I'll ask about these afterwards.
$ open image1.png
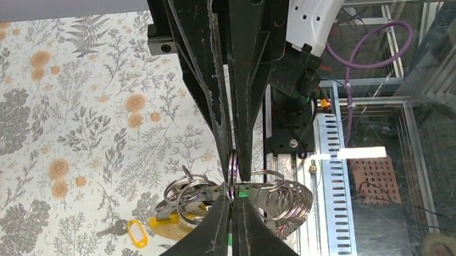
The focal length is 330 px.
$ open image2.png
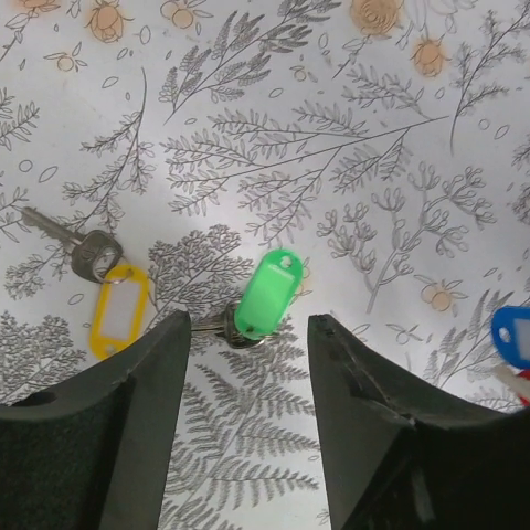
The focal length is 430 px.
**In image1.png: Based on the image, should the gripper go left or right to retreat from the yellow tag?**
Right.

